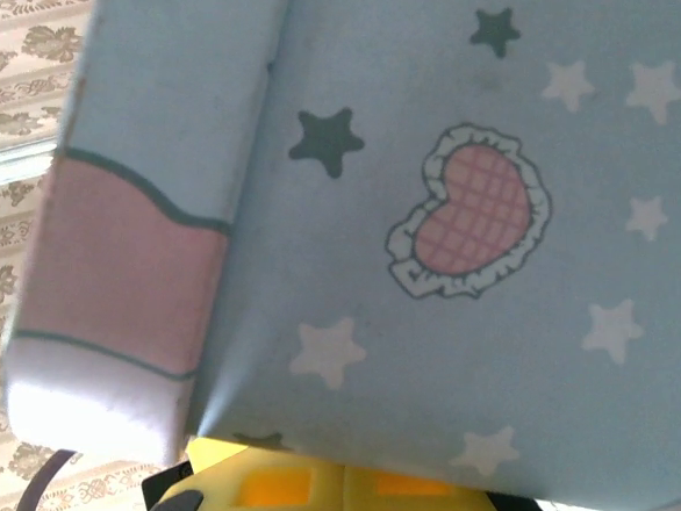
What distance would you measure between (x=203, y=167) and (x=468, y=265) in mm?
30

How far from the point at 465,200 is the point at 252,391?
0.104 feet

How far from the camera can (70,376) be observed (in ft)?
0.156

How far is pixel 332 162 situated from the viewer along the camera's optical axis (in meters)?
0.048

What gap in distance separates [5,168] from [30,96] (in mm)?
180

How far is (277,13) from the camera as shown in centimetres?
4.6

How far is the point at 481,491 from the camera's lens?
61mm

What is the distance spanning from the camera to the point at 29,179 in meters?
0.738

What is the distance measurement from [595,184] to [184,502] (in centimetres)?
6.6

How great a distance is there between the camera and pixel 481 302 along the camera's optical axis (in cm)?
5.1

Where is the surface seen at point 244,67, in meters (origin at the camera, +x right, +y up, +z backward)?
(-0.010, 0.019, -0.046)

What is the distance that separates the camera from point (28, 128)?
67.5 cm

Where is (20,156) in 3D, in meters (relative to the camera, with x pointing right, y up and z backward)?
(-0.509, 0.158, -0.712)

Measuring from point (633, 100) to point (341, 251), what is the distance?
3.6 centimetres

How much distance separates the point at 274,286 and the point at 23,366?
0.028 m

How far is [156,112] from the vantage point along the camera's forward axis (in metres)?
0.046

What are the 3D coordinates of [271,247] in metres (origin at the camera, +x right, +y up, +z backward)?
(-0.007, 0.001, -0.049)

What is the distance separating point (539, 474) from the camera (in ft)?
0.180
